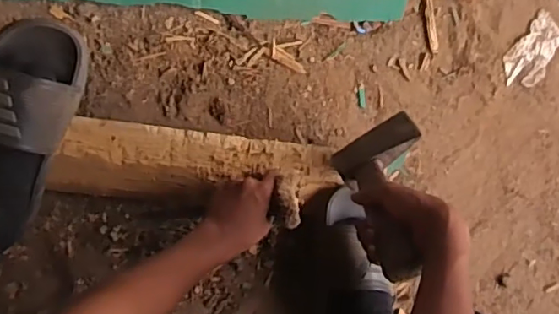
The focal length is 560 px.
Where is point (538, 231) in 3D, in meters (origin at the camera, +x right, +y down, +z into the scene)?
(0.389, 0.112, 0.839)

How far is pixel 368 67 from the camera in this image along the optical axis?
81.8cm

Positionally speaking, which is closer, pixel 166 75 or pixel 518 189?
pixel 166 75

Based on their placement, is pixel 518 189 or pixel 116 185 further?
pixel 518 189

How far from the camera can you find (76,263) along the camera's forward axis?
2.379 ft

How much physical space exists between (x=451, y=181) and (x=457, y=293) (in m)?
0.409

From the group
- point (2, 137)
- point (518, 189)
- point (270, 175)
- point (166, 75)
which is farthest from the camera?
point (518, 189)

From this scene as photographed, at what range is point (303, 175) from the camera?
739mm

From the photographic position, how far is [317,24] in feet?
2.673

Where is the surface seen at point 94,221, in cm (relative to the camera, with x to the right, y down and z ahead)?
(-24.4, 8.5, 73.5)

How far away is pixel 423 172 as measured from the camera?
32.26 inches

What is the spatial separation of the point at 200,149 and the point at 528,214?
50.2cm

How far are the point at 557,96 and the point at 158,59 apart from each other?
61.1cm

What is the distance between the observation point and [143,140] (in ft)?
2.314

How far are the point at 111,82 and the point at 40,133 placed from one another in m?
0.162

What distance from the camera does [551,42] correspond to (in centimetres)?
87.4

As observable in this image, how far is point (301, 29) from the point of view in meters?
0.811

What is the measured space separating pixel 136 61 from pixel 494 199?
558mm

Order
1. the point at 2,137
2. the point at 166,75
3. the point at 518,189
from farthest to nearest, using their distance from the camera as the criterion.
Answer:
the point at 518,189 > the point at 166,75 > the point at 2,137

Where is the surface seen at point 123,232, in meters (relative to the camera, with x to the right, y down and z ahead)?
(-0.205, 0.099, 0.734)

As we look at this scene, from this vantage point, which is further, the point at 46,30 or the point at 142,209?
the point at 142,209

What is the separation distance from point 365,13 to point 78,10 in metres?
0.403

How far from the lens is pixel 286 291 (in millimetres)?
755
